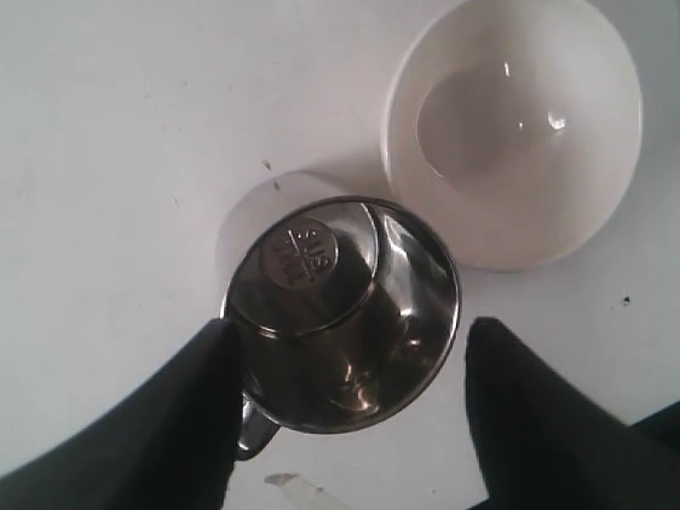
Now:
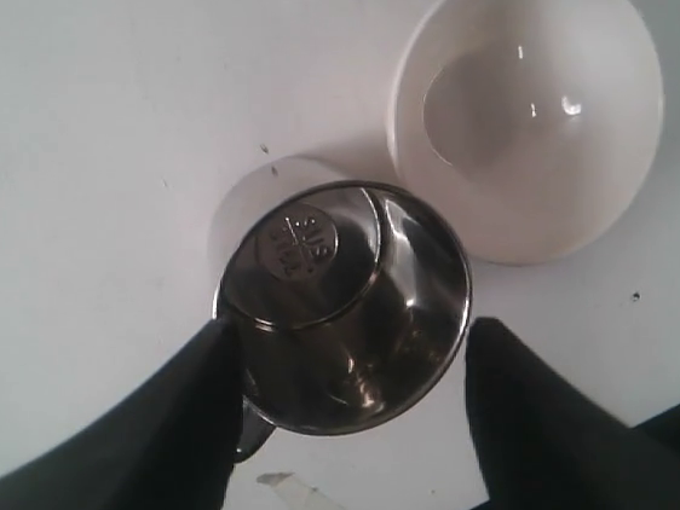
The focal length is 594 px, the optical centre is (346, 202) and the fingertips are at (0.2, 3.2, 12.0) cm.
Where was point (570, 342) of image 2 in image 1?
[563, 345]
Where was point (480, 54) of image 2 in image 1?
[471, 73]
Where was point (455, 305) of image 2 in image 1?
[447, 313]
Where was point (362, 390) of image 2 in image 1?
[360, 396]
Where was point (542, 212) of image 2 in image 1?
[530, 221]
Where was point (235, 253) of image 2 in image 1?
[241, 264]
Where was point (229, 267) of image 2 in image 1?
[235, 277]
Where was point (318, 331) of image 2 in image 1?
[319, 338]
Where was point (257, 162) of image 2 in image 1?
[260, 178]
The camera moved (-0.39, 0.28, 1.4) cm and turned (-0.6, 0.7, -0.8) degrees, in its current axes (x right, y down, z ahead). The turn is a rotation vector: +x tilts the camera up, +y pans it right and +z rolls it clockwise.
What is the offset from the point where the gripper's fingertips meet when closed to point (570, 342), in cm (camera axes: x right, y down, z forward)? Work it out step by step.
Same point in image 1: (563, 345)
Lens distortion: small
Without the rotation = (563, 345) rotated by (0.6, -0.7, 0.8) degrees = (552, 341)
Disparity in x = 552 − 570 = -18 px
Pixels from centre = 552 − 346 = 206 px
Depth = (focal length × move right − pixels from centre × move ahead) / disparity = (594 × (-0.39) − 206 × 1.4) / (-18) = (-231.66 − 288.4) / (-18) = -520.06 / (-18) = 28.9 cm
Right of the camera = (x − centre x) × depth / focal length = (570 − 346) × 28.9 / 594 = 10.9 cm
Down from the camera = (y − centre y) × depth / focal length = (342 − 202) × 28.9 / 594 = 6.8 cm
From the fingertips = (right, down, depth) − fingertips = (10.9, 6.8, 28.9) − (0.2, 3.2, 12.0) = (10.7, 3.6, 16.9) cm
Would closing now pinch that exact spot? no
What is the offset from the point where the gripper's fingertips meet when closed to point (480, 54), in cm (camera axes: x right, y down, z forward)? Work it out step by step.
Same point in image 1: (471, 73)
Lens distortion: small, but the parallax is too slight for a reliable depth
Depth ≈ 26.2 cm
Right of the camera = (x − centre x) × depth / focal length = (480 − 346) × 26.2 / 594 = 5.9 cm
Down from the camera = (y − centre y) × depth / focal length = (54 − 202) × 26.2 / 594 = -6.5 cm
From the fingertips = (right, down, depth) − fingertips = (5.9, -6.5, 26.2) − (0.2, 3.2, 12.0) = (5.7, -9.7, 14.2) cm
Would closing now pinch that exact spot? no
